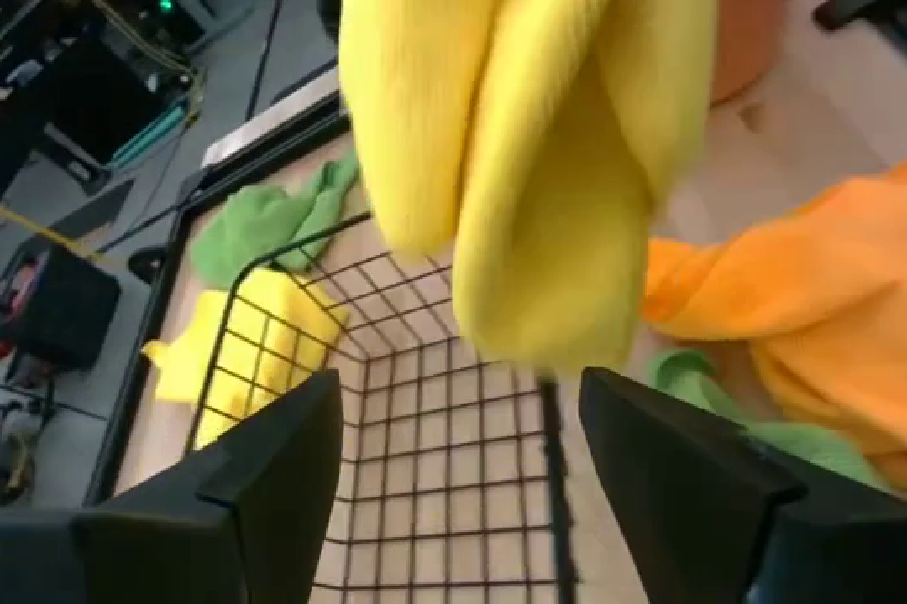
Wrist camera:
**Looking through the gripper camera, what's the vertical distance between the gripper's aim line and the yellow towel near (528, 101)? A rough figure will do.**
It's 2 inches up.

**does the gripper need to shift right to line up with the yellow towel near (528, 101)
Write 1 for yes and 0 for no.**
1

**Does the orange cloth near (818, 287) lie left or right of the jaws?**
From what I can see, right.

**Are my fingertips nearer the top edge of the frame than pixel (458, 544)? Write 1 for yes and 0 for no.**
1.

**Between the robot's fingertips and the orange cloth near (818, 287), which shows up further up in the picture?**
In the picture, the orange cloth near (818, 287) appears further up.

